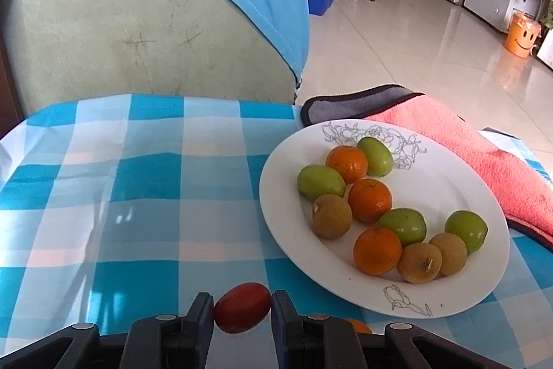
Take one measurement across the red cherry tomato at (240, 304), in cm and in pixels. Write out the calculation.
Physical span ≈ 1.7 cm
Edges: (230, 289), (255, 326)
Span in pixels = √((255 - 230)² + (326 - 289)²) = 45 px
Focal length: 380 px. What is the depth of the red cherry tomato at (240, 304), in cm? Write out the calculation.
Distance = focal length · physical span / span in pixels = 380 · 1.7 / 45 = 14.4 cm
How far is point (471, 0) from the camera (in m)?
2.208
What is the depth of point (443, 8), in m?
2.182
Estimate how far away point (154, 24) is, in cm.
32.6
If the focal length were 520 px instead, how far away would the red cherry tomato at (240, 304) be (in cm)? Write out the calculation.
Distance = focal length · physical span / span in pixels = 520 · 1.7 / 45 = 19.6 cm
